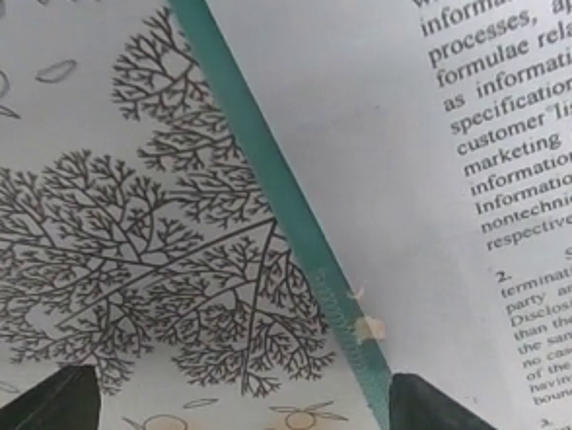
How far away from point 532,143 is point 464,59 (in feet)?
0.06

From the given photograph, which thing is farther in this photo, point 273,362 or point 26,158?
point 273,362

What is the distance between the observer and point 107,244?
13.5 centimetres

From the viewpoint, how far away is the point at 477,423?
0.11 m

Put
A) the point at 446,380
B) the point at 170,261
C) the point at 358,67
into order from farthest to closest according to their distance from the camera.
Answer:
the point at 446,380 → the point at 170,261 → the point at 358,67

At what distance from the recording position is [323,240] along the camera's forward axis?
0.448 ft

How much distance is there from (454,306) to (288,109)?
0.175 feet

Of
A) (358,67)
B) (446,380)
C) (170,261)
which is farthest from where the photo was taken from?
(446,380)

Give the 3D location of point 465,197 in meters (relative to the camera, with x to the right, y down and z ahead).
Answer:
(0.030, -0.003, 0.131)

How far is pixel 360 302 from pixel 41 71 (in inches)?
2.79

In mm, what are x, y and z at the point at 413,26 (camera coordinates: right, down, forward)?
(18, -27, 113)

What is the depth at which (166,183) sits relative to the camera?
128 mm

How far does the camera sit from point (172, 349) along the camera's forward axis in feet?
0.50

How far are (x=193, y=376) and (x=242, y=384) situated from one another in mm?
10

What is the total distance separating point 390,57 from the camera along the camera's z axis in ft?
0.38

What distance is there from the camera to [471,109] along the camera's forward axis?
12.1cm

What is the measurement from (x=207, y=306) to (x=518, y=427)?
3.07 inches

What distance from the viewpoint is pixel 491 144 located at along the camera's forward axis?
12.5 cm

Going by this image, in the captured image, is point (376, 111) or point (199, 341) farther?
point (199, 341)

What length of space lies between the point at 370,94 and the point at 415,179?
0.02 meters

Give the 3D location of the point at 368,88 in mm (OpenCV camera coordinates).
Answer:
(12, -19, 119)

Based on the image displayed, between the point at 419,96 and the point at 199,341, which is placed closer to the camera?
the point at 419,96

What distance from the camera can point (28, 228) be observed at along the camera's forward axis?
5.23 inches
